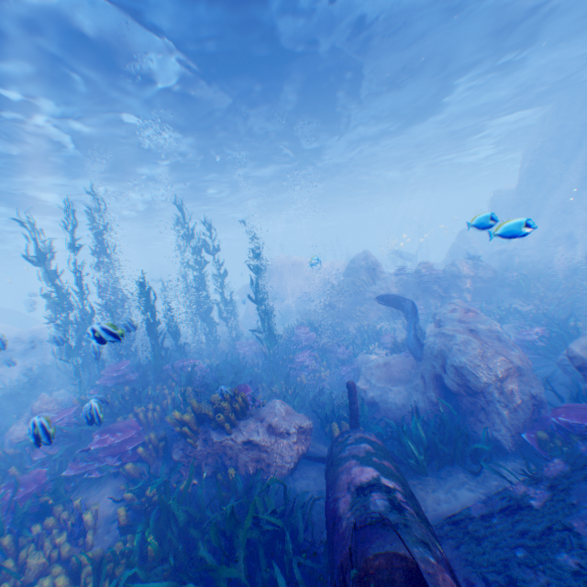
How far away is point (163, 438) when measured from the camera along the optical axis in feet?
23.8

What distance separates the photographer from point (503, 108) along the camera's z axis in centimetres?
2022

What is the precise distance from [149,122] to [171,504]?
16.3 m

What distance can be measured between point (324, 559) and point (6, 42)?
51.3ft

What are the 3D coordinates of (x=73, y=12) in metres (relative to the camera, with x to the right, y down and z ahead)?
(-6.35, -8.13, 8.48)

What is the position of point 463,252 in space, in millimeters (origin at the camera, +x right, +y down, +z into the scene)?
(15543, -3729, 26812)

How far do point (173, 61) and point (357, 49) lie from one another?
7269 mm

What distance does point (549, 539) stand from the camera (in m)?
3.54

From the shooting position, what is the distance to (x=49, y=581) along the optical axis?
14.4ft

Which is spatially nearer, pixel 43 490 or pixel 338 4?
pixel 43 490

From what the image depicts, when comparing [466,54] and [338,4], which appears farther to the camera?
[466,54]

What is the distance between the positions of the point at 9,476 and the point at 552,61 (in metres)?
28.5

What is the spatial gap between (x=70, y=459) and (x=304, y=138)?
65.7 feet

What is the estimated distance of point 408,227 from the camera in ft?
192

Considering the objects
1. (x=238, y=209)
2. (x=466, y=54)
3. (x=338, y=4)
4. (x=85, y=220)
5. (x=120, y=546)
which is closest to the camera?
(x=120, y=546)

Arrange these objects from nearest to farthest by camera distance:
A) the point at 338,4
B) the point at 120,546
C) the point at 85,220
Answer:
the point at 120,546
the point at 338,4
the point at 85,220

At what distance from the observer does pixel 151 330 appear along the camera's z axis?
401 inches

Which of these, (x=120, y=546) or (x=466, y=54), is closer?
(x=120, y=546)

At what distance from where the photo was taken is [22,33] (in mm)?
8859

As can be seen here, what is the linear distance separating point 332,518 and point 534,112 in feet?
98.1

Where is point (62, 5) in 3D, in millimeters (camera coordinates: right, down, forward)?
(-6484, -8082, 8250)

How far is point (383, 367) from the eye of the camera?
9969 millimetres

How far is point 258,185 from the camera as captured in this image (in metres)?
28.4
